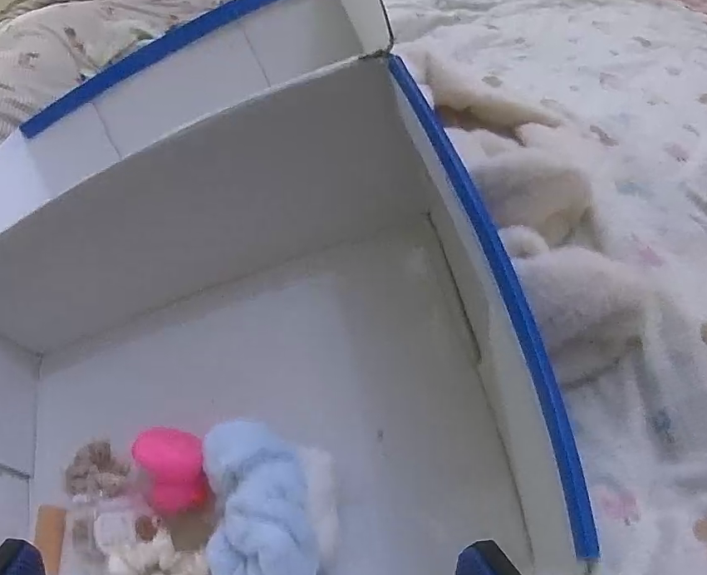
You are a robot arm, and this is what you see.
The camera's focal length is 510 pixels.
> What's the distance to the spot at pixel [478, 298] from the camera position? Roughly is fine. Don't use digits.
Twenty-five centimetres.
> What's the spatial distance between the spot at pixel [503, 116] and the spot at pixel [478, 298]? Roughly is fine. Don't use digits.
Twenty-one centimetres.
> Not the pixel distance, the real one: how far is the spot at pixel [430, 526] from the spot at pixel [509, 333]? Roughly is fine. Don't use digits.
Twelve centimetres.
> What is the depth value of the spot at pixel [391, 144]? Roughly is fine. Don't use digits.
Twenty-eight centimetres.
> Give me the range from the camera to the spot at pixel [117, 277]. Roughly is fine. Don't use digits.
Thirty-two centimetres.
